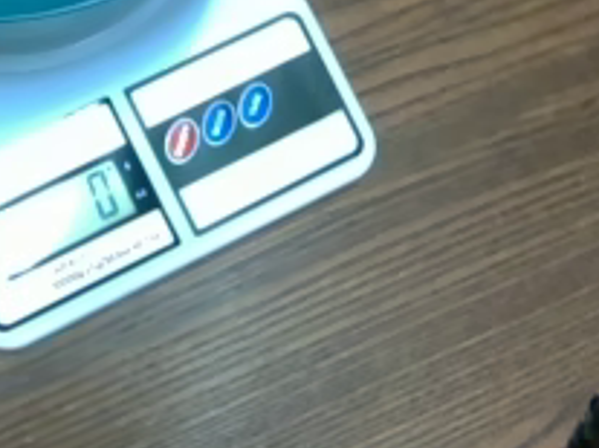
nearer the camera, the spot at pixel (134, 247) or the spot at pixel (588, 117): the spot at pixel (134, 247)
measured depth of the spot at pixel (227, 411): 32.8 cm
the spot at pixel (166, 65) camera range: 31.8 cm
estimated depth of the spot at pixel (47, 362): 31.6 cm
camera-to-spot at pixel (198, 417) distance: 32.6 cm
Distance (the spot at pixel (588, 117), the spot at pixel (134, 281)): 18.3 cm
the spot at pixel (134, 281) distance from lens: 31.3 cm
